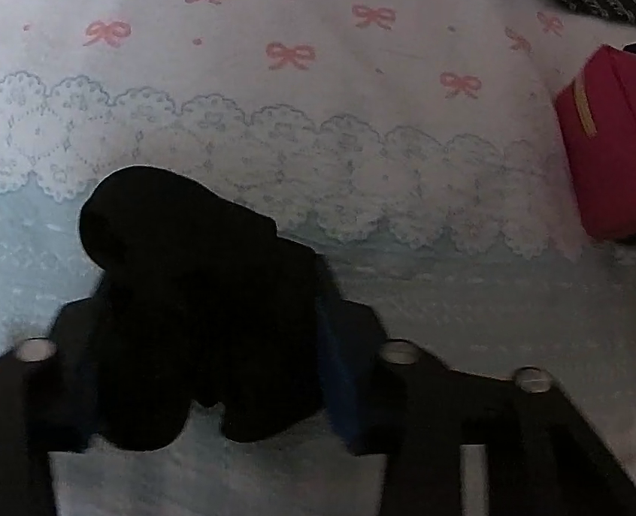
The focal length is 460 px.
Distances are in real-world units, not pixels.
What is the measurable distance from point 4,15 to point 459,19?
0.512ft

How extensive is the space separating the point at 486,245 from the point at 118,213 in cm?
9.8

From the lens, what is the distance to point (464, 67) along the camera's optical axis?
14.0cm

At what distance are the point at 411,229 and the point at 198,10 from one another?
0.294 feet

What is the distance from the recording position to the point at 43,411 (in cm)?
6.5

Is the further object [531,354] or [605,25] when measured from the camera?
[605,25]

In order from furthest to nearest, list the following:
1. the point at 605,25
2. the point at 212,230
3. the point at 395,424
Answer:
the point at 605,25 → the point at 212,230 → the point at 395,424

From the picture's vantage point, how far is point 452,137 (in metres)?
0.13

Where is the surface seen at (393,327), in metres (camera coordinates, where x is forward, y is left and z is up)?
(0.118, -0.020, -0.018)

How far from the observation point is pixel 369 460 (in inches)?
4.35

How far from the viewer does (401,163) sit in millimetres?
127

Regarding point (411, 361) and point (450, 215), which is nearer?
point (411, 361)

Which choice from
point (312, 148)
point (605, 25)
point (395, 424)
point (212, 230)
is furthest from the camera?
point (605, 25)

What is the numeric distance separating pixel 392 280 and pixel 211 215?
5.0cm

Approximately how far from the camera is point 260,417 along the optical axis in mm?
101

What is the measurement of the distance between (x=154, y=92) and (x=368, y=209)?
0.07 m

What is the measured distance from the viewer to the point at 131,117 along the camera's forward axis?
0.11 meters

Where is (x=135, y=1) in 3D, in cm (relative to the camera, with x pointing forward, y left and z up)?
(11.7, 5.4, 7.7)

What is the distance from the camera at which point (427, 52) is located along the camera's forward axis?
13.7 cm

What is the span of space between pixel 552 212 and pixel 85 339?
13.6 cm

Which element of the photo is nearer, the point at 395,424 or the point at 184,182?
the point at 395,424

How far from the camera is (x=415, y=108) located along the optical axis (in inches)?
5.19

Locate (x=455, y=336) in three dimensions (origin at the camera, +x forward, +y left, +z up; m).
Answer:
(0.121, -0.037, -0.022)
